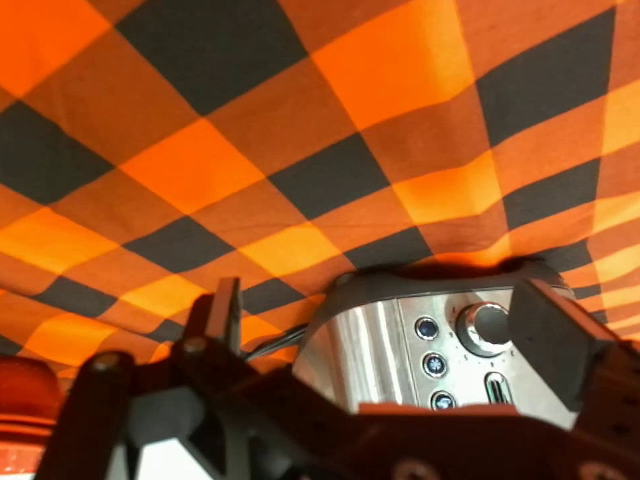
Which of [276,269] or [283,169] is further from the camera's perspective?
[276,269]

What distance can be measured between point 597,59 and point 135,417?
0.168 m

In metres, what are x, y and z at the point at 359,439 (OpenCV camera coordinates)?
(0.006, 0.033, 0.081)

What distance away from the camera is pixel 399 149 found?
7.31 inches

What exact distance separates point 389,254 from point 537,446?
0.173 metres

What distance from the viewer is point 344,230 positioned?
235mm

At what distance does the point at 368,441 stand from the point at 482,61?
0.399 feet

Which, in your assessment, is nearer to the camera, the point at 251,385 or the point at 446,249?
the point at 251,385

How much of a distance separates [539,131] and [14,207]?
0.667ft

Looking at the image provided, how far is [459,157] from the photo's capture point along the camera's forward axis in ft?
0.640

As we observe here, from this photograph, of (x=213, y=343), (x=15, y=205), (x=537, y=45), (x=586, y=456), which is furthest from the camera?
(x=15, y=205)

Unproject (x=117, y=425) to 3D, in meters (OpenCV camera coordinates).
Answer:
(-0.037, 0.034, 0.087)

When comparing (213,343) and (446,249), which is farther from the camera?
(446,249)

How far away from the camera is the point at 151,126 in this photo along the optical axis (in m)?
0.158

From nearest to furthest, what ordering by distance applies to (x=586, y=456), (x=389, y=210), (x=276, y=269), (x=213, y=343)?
1. (x=586, y=456)
2. (x=213, y=343)
3. (x=389, y=210)
4. (x=276, y=269)

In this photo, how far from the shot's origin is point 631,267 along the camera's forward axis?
0.324 m

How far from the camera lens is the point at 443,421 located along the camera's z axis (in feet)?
0.319

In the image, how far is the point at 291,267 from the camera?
262 millimetres

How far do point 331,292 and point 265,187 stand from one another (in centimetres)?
10.8

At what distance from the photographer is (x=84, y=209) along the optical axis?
192 mm

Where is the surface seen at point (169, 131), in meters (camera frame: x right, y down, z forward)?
(-0.051, -0.037, 0.161)

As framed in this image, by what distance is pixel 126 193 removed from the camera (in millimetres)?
186

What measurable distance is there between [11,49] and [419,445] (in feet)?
0.455
